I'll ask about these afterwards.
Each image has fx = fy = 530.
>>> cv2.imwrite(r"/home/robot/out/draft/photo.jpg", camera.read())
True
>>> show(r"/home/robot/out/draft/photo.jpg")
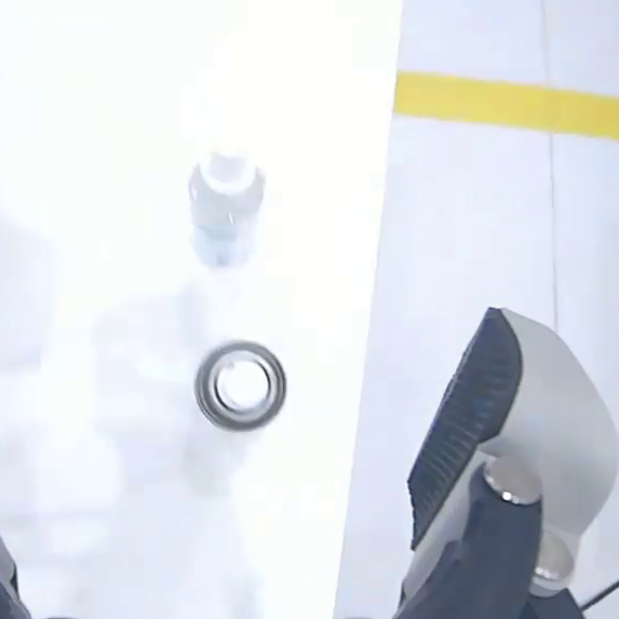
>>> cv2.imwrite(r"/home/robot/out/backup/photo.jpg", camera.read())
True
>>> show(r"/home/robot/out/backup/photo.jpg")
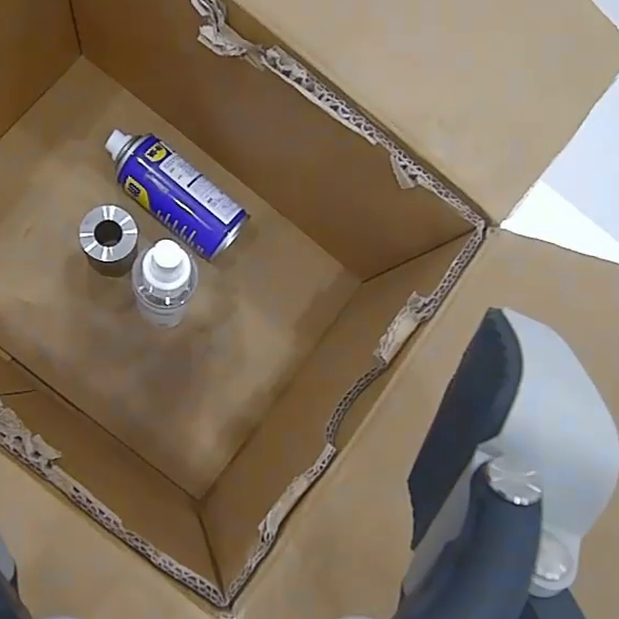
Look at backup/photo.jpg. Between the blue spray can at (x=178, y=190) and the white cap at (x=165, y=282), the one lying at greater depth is the blue spray can.
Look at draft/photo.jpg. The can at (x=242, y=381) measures 2.3 inches across.
